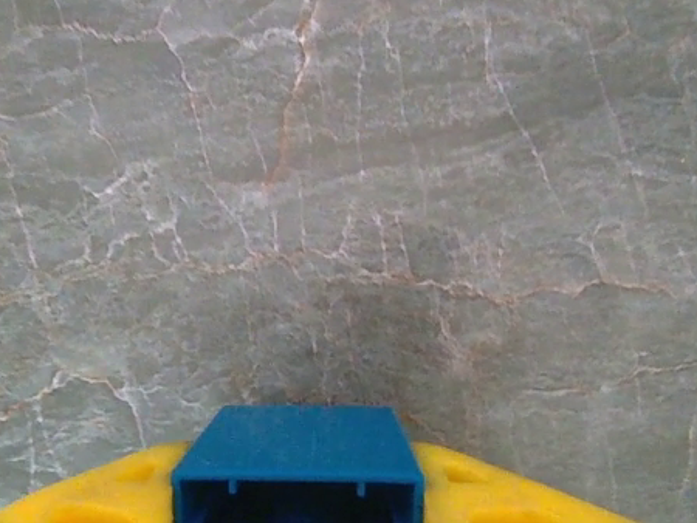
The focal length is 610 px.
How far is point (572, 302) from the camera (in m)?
0.120
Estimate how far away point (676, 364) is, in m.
0.117
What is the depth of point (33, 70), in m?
0.137
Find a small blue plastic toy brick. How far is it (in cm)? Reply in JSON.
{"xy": [301, 497], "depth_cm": 8.0}
